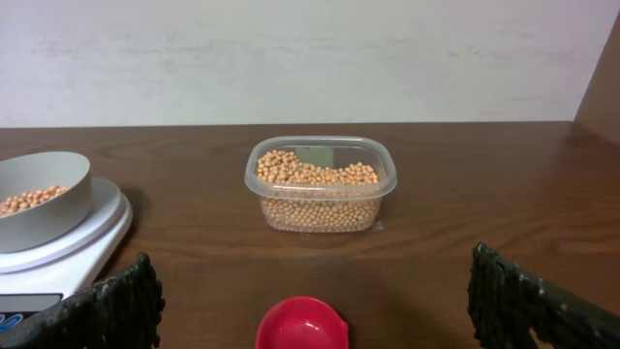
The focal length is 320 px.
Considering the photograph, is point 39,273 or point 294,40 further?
point 294,40

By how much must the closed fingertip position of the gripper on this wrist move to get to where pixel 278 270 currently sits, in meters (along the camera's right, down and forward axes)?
(-0.028, 0.061, 0.212)

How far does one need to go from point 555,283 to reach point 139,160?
554mm

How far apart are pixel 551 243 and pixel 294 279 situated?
0.280 m

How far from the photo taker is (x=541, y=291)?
6.6 centimetres

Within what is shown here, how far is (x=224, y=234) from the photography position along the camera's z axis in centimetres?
35.2

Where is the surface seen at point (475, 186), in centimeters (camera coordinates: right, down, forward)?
(23.0, 1.9, 42.8)

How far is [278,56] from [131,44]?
25.2 centimetres

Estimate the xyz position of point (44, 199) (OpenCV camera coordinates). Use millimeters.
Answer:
(-269, 27, 318)

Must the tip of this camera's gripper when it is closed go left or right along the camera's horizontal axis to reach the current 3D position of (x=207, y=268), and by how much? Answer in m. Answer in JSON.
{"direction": "left", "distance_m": 0.098}

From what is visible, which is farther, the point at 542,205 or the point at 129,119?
the point at 129,119

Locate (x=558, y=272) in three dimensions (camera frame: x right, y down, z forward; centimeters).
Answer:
(24.4, 9.7, 30.2)

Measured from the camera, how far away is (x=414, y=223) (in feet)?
1.201

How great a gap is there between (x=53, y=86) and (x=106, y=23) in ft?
0.537

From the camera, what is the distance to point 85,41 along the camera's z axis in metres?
0.528

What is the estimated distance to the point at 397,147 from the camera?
1.735 ft

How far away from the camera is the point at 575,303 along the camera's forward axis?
6.0 centimetres

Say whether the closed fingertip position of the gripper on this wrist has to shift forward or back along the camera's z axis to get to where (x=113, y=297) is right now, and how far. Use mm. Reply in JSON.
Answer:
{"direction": "back", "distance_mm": 17}

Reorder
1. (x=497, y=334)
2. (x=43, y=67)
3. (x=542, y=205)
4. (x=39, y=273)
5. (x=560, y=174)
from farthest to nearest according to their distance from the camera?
(x=43, y=67)
(x=560, y=174)
(x=542, y=205)
(x=39, y=273)
(x=497, y=334)

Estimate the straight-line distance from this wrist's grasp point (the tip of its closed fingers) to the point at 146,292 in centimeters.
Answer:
4.7

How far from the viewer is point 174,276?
30.2 cm

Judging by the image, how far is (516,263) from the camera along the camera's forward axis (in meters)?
0.313

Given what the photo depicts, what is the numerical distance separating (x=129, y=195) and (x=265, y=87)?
0.297 m

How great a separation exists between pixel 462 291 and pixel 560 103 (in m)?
0.546

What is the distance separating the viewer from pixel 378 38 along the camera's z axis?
54.3 cm

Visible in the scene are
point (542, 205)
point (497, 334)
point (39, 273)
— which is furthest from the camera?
point (542, 205)
